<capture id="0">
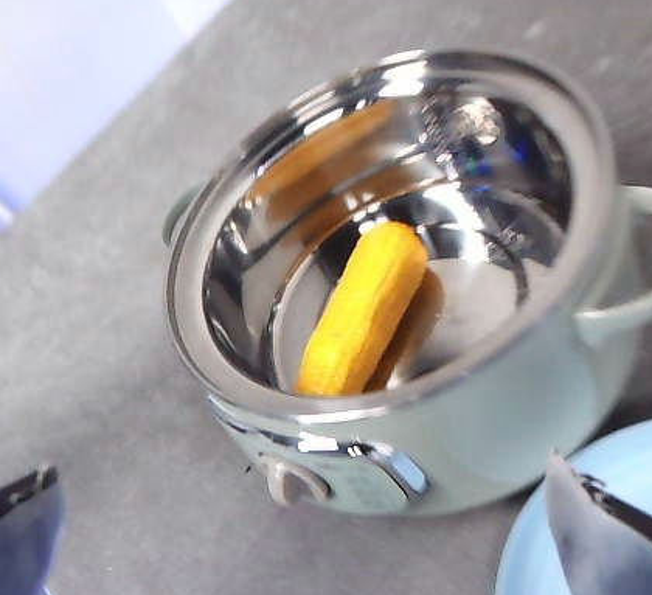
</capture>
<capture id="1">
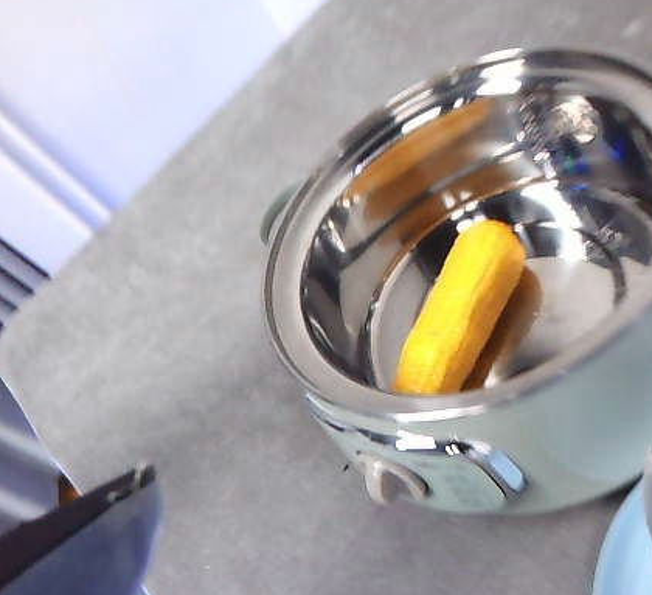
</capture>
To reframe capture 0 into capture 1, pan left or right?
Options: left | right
left

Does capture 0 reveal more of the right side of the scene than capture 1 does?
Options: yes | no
yes

